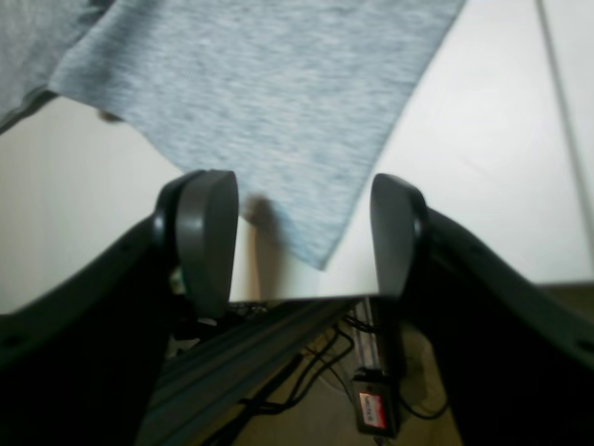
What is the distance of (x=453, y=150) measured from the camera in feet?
0.356

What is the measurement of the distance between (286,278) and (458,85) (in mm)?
95

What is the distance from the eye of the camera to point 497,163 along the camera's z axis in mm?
103

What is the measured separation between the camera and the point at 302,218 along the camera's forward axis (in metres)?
0.138

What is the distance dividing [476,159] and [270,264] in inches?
3.44

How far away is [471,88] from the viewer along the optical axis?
105 millimetres

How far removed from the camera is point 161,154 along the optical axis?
17.2 centimetres

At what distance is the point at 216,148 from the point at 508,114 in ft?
0.375

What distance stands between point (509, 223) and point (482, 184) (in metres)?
0.014

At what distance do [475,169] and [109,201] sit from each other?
0.183 m

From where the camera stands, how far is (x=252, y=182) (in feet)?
0.484

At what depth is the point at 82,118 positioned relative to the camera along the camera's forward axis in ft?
0.648

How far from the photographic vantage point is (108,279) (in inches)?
2.66

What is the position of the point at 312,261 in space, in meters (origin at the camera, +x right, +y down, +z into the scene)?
(0.006, 0.016, 0.138)

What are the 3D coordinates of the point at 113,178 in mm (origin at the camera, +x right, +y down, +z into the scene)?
(-102, -24, 189)

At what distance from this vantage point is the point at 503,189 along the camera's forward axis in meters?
0.103

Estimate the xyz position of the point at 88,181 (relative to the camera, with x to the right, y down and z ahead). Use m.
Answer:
(-0.121, -0.024, 0.198)

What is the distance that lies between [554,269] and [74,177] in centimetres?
23.7
